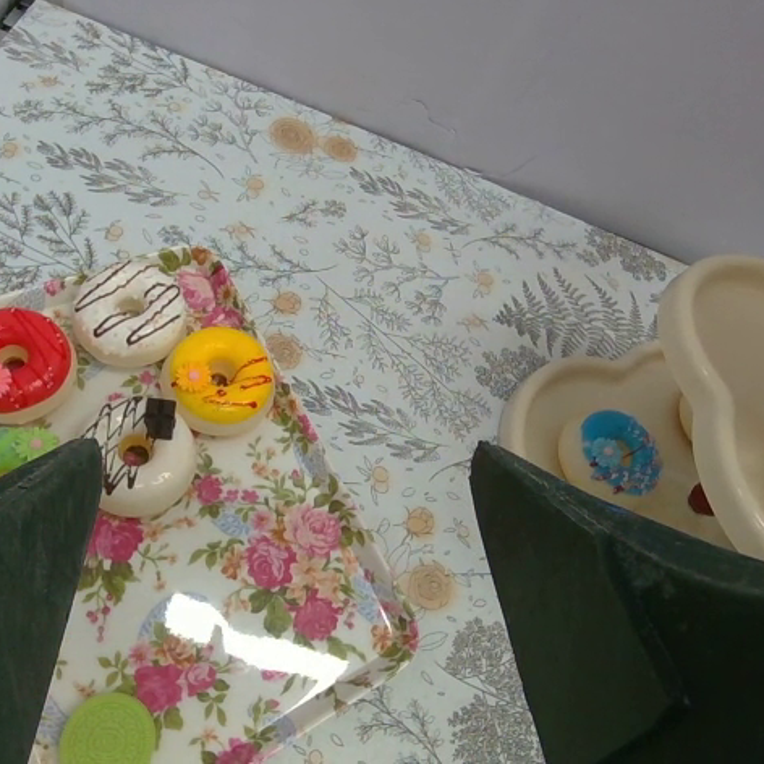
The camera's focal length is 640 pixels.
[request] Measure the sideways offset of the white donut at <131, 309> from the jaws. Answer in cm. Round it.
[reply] Should be 10 centimetres to the left.
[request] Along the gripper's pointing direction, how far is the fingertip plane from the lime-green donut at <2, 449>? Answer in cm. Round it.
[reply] Approximately 10 centimetres.
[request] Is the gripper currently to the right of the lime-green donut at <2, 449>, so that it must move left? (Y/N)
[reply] Y
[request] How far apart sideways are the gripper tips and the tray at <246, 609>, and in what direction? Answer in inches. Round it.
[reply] My estimate is 1 inch to the left.
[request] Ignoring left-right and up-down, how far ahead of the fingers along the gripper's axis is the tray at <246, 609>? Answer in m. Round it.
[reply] 0.05 metres.
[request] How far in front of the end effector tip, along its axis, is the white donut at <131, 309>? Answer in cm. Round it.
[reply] 19 centimetres more.
